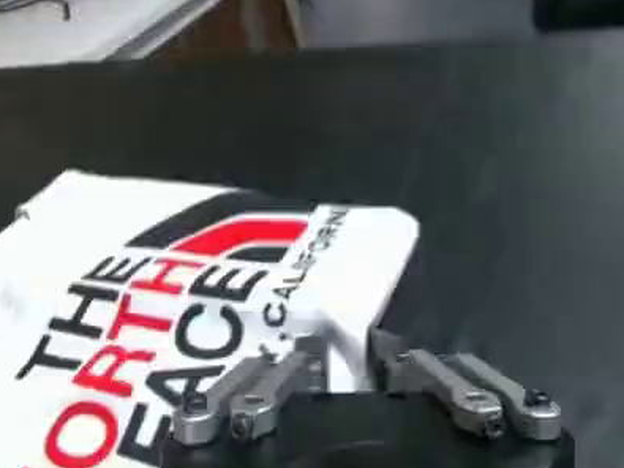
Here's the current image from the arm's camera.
What's the depth of the surface at (564, 89) in this frame? Answer in meters. Estimated at 0.384 m.
Need the closer of the surface at (285, 263) and the surface at (484, 13) to the camera. Should be the surface at (285, 263).
What is the depth value of the surface at (179, 108)? Answer in meters. That's 0.531 m.
Along the viewing direction, how far away is the surface at (65, 94)? Answer in meters. I'd estimate 0.646 m.
I'd like to know the distance between the surface at (501, 75) and the surface at (484, 13). Answer in meters. ~2.554 m
The surface at (179, 108) from the surface at (65, 94), distance? Answer in meters. roughly 0.212 m
